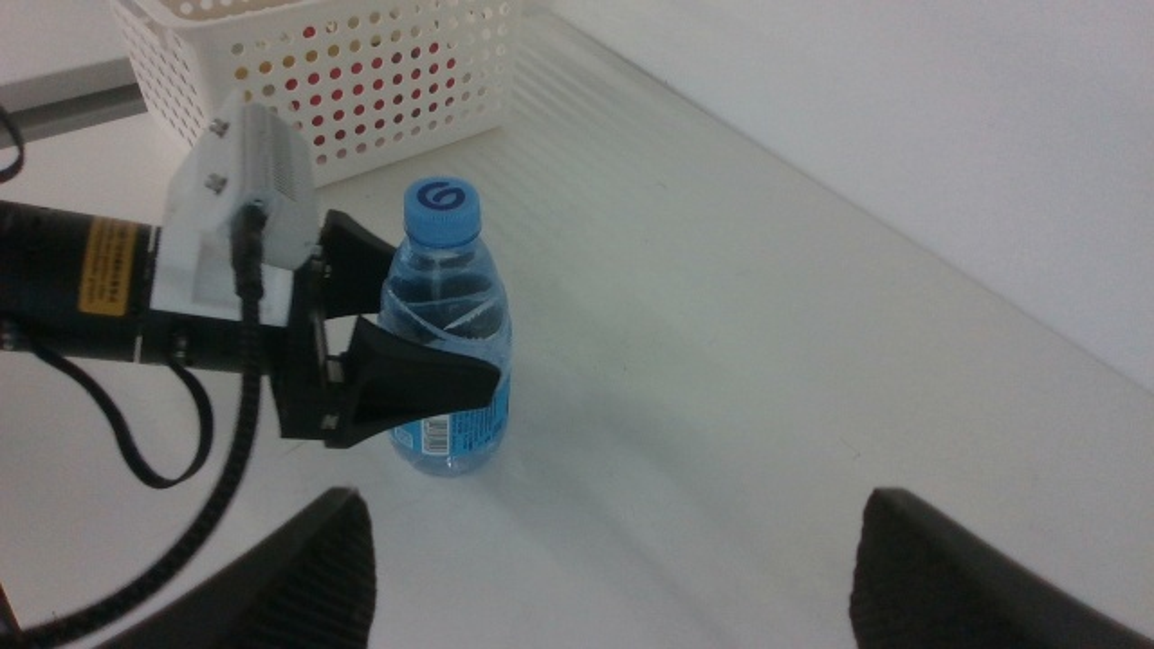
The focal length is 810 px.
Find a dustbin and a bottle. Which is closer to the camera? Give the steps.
Dustbin: pixel (343, 73), depth ≈ 55.2 cm
Bottle: pixel (451, 343), depth ≈ 35.5 cm
Comparison: 35.5 < 55.2
Closer to the camera: bottle
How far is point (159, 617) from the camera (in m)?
0.081
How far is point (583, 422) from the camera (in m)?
0.479
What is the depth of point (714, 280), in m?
0.586
